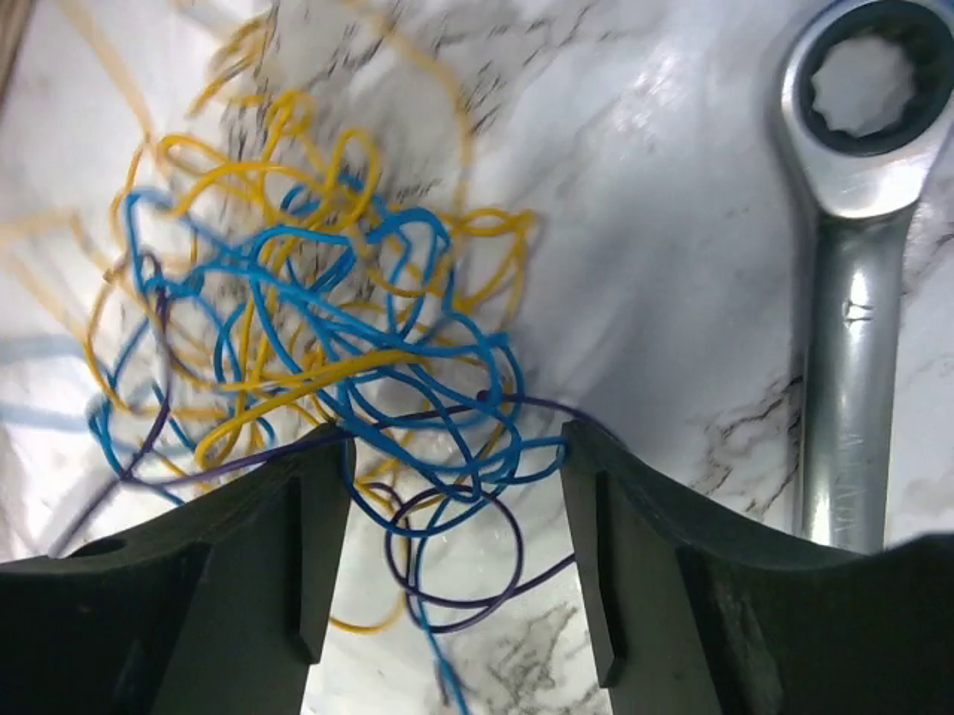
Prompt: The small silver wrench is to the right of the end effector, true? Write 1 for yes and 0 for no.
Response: 1

